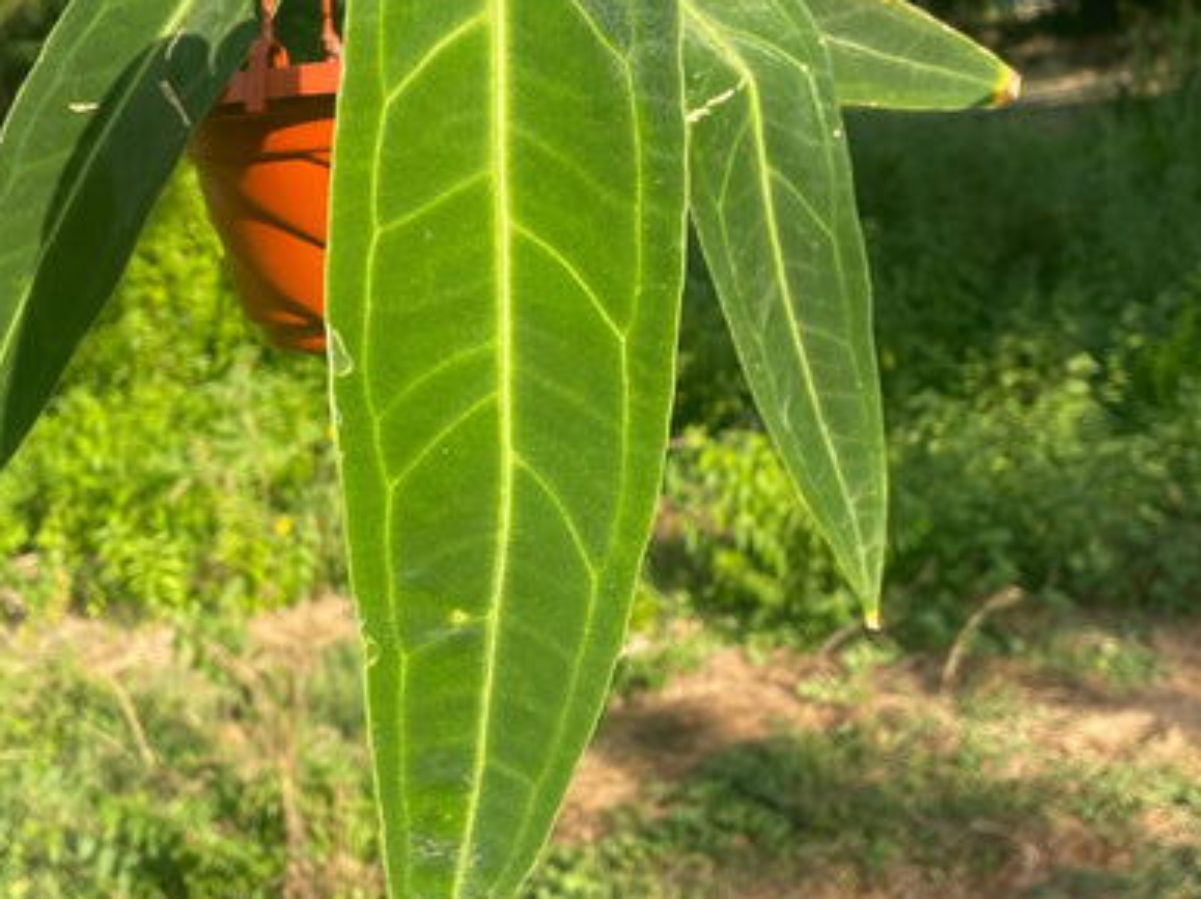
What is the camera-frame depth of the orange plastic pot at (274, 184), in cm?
75.6
